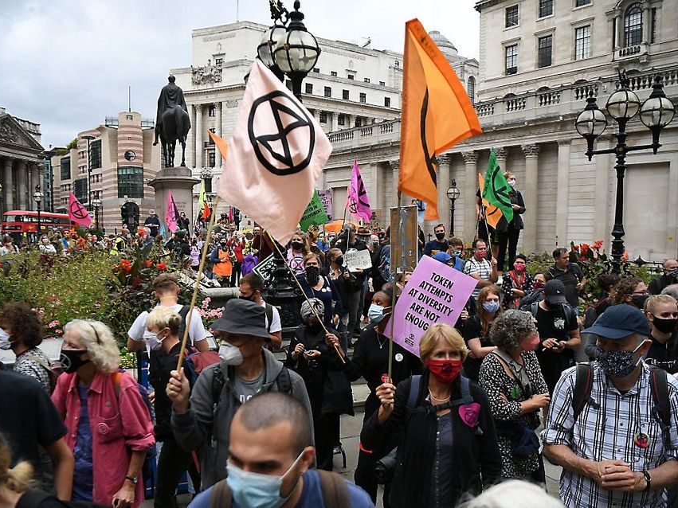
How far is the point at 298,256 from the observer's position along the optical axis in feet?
29.1

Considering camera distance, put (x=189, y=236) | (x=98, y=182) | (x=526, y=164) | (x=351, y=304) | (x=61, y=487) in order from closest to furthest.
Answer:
(x=61, y=487) → (x=351, y=304) → (x=189, y=236) → (x=526, y=164) → (x=98, y=182)

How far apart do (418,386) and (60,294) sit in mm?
7420

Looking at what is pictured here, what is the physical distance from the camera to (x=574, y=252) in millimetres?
12652

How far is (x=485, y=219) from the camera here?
1284cm

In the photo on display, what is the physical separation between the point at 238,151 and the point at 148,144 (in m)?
69.2

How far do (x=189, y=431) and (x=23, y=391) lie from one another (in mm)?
907

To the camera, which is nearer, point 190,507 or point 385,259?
point 190,507

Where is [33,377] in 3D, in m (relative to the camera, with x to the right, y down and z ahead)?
(-2.09, 0.84, 3.67)

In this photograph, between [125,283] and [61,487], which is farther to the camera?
[125,283]

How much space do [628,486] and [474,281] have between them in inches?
82.1

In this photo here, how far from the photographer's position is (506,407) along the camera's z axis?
3.87 m

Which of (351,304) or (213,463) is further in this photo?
(351,304)

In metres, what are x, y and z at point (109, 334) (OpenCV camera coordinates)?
(-1.50, 0.52, 3.53)

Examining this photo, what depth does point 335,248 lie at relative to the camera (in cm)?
1186

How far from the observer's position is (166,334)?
15.1ft

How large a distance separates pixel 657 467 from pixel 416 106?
3009 mm

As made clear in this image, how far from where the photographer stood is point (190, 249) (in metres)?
15.5

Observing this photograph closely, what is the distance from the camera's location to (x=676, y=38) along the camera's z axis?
35.8m

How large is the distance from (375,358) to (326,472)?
2.72 m

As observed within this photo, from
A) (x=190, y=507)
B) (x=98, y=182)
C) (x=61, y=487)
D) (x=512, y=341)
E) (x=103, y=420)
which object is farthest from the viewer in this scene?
(x=98, y=182)

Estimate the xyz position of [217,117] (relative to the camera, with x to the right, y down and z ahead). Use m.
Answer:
(-17.55, -19.66, 78.31)

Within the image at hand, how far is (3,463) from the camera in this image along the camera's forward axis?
200 cm
